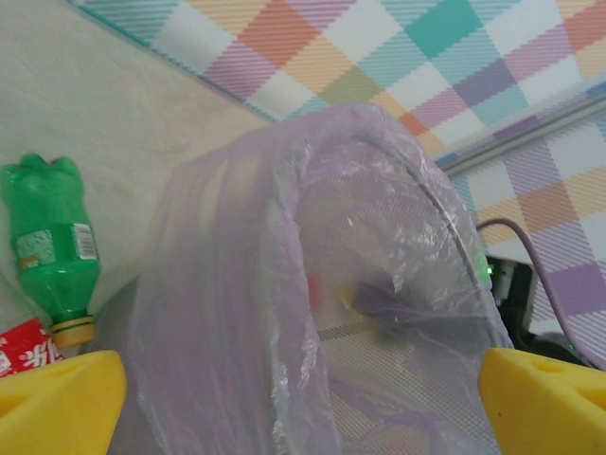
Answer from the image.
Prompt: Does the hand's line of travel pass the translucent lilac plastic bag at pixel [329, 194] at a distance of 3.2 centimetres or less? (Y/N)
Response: N

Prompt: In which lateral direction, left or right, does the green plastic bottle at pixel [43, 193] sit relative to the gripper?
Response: left

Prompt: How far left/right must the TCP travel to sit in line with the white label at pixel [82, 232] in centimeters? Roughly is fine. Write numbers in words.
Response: eighteen centimetres to the left

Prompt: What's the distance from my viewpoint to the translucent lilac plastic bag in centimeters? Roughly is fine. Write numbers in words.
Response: thirty-three centimetres

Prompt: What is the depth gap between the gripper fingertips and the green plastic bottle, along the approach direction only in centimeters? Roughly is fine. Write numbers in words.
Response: twenty-three centimetres

